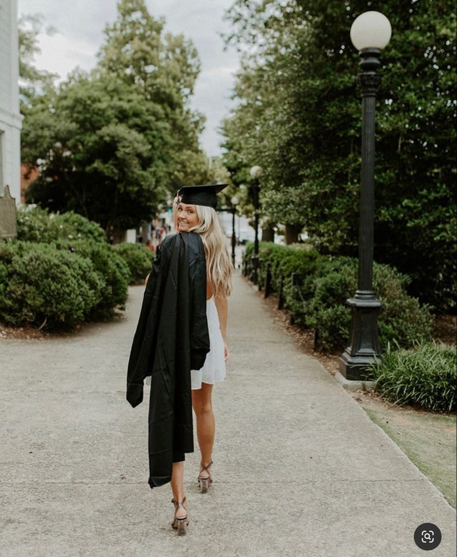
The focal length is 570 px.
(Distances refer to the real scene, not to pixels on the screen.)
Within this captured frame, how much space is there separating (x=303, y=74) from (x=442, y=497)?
8559 millimetres

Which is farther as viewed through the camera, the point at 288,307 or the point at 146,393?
the point at 288,307

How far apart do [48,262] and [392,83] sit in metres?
6.34

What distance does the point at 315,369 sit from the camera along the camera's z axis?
723cm

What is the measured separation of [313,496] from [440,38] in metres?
8.49

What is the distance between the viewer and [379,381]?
6148mm

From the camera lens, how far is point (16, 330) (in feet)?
26.9

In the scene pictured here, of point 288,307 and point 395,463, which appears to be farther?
point 288,307

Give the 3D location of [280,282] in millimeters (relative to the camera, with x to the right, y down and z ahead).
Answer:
(1188, 86, 13156)

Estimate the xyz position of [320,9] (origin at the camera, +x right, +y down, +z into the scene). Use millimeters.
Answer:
(1645, -4812, 10211)

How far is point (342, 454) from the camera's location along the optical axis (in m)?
4.38

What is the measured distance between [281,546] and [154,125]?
88.4 ft

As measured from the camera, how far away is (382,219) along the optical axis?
9484 millimetres

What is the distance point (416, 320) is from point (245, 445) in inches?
162

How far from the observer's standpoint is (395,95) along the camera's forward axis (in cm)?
973

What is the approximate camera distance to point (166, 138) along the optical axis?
28500mm

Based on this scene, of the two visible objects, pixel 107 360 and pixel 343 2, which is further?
pixel 343 2

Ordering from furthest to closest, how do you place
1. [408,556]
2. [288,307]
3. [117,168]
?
1. [117,168]
2. [288,307]
3. [408,556]

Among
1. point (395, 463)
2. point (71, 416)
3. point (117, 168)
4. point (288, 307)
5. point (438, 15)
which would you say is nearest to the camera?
point (395, 463)

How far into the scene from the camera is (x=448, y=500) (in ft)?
12.4

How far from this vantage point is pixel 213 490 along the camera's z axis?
3.71 m

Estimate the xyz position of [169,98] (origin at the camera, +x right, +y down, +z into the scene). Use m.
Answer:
(-3.60, -10.96, 34.84)

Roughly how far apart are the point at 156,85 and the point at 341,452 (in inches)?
1316
